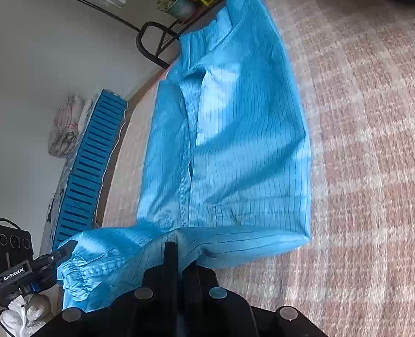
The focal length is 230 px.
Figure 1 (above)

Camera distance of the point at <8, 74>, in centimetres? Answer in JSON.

{"estimate_cm": 163.3}

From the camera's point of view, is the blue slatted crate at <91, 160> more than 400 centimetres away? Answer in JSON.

{"estimate": false}

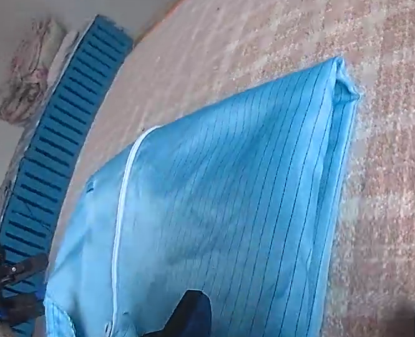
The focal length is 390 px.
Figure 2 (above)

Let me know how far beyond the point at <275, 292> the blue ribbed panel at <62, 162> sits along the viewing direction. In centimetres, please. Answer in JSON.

{"estimate_cm": 176.5}

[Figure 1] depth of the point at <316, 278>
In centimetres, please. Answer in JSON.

{"estimate_cm": 14.4}

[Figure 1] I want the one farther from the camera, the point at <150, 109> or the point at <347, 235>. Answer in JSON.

{"estimate": "point at <150, 109>"}

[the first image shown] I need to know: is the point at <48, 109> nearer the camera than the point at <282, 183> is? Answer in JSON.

{"estimate": false}

